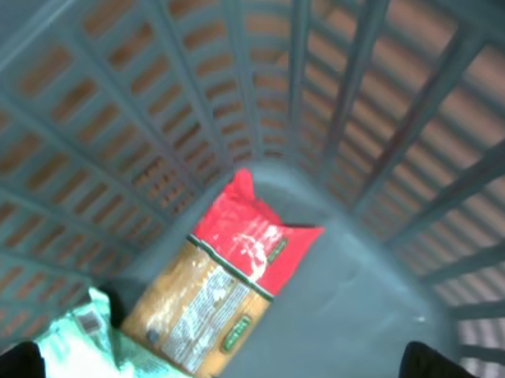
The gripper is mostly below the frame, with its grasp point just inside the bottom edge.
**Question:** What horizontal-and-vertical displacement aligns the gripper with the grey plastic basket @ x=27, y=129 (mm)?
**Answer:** Left by 84 millimetres, up by 28 millimetres

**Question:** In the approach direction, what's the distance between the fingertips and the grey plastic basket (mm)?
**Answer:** 114 millimetres

